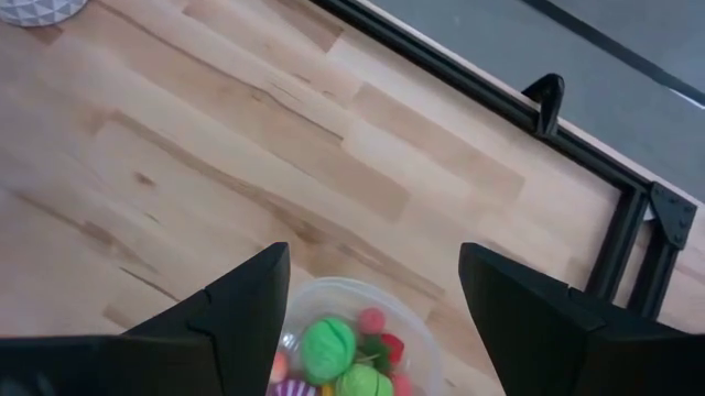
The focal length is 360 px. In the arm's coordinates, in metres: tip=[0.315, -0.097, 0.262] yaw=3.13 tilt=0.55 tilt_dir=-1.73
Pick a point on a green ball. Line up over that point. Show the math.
Green ball: pixel (328, 345)
Where the gripper would land: (337, 264)
Offset right in the image ≈ -0.010 m
Offset up in the image ≈ -0.071 m
Image right, in the arm's axes = (cos(yaw), sin(yaw)) = (cos(3.13), sin(3.13)) = (-1.000, 0.012)
Image up, in the arm's axes = (-sin(yaw), cos(yaw)) = (-0.012, -1.000)
Move = offset right * image right + offset up * image up = -0.010 * (-1.000, 0.012) + (-0.071) * (-0.012, -1.000) = (0.011, 0.071) m
Target = tip + move = (0.315, -0.097) + (0.011, 0.071) = (0.326, -0.026) m
Distance to move = sqrt(0.011^2 + 0.071^2) = 0.072 m
Lined up before moving (within 0.02 m)? 0.072 >= 0.02, so no
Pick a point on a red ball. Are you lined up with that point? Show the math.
Red ball: pixel (370, 319)
Where the gripper would land: (337, 264)
Offset right in the image ≈ 0.030 m
Offset up in the image ≈ -0.052 m
Image right, in the arm's axes = (cos(yaw), sin(yaw)) = (cos(3.13), sin(3.13)) = (-1.000, 0.012)
Image up, in the arm's axes = (-sin(yaw), cos(yaw)) = (-0.012, -1.000)
Move = offset right * image right + offset up * image up = 0.030 * (-1.000, 0.012) + (-0.052) * (-0.012, -1.000) = (-0.029, 0.052) m
Target = tip + move = (0.315, -0.097) + (-0.029, 0.052) = (0.286, -0.045) m
Distance to move = sqrt((-0.029)^2 + 0.052^2) = 0.060 m
Lined up (within 0.02 m)? 0.060 >= 0.02, so no
